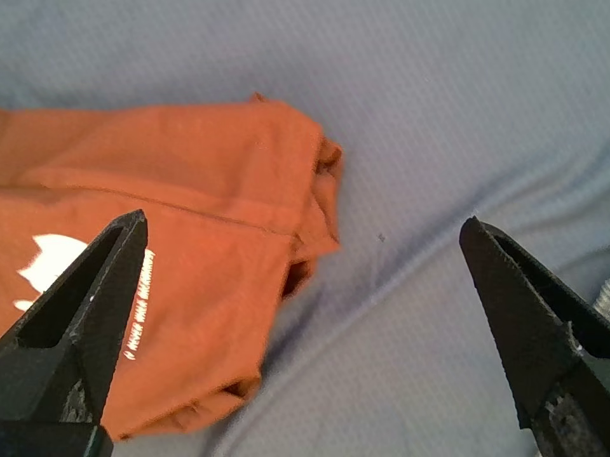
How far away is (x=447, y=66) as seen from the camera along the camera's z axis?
303mm

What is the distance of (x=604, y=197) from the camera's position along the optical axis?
0.31m

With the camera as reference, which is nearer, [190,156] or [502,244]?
[502,244]

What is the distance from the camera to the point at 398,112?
303 mm

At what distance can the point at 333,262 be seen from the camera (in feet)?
1.00

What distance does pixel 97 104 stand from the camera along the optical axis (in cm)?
28.8

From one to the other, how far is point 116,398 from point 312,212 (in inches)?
6.85

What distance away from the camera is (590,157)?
0.31m

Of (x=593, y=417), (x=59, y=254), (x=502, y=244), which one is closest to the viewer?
(x=593, y=417)

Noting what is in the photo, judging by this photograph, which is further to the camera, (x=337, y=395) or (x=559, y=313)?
(x=337, y=395)

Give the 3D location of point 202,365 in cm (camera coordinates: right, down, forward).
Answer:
(-6.5, 8.6, 25.1)

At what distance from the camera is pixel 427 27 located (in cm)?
30.1

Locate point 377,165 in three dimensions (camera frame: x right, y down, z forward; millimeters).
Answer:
(52, -46, 303)

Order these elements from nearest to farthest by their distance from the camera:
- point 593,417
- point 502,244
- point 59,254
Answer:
point 593,417 < point 502,244 < point 59,254

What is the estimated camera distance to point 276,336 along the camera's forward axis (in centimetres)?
30.8

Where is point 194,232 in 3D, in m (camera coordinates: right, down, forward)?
(-0.069, 0.003, 0.249)

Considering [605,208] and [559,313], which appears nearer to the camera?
[559,313]

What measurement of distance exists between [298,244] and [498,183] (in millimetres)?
158

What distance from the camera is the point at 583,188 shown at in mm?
310

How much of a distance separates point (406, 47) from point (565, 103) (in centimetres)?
12.2

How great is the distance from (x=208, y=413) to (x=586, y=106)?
35.0 centimetres

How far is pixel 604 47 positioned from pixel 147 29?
13.04 inches

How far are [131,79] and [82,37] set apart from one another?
0.05 metres
